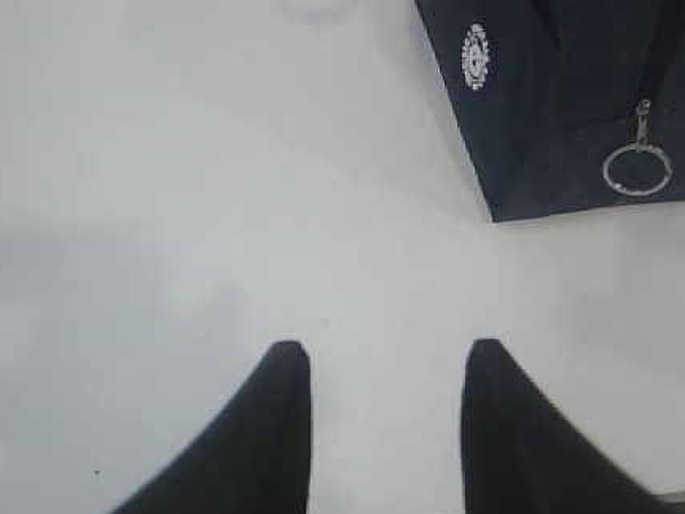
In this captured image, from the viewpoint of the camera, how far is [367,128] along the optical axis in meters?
0.461

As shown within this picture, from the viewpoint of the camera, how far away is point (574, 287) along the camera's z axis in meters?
0.397

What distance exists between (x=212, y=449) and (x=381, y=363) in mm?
297

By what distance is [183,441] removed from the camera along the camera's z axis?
0.369 m

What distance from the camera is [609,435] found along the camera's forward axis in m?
0.357

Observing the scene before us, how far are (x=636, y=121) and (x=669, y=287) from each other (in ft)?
0.303

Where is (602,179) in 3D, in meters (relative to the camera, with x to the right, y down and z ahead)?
(0.129, -0.038, 0.382)

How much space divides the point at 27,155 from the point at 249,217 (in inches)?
5.58

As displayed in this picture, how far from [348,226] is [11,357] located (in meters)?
0.178

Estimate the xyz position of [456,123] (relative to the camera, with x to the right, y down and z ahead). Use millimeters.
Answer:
(68, -80, 459)

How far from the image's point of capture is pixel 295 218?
0.430 meters

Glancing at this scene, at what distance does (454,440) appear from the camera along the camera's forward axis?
1.181 ft

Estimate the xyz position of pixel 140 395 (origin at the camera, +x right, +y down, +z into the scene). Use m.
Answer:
(-0.095, 0.065, 0.382)

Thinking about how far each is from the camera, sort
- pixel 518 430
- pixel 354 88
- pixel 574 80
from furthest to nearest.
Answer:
pixel 354 88
pixel 574 80
pixel 518 430

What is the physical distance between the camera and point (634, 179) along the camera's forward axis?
382 millimetres

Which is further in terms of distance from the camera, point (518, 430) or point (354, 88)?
point (354, 88)

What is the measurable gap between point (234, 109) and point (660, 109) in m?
0.247

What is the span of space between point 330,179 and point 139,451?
173 mm

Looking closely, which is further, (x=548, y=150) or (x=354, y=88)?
(x=354, y=88)

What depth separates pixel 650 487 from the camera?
345 mm

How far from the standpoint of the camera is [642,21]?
312 millimetres

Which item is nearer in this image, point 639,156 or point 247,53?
point 639,156

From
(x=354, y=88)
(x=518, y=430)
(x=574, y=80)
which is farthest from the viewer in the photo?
(x=354, y=88)
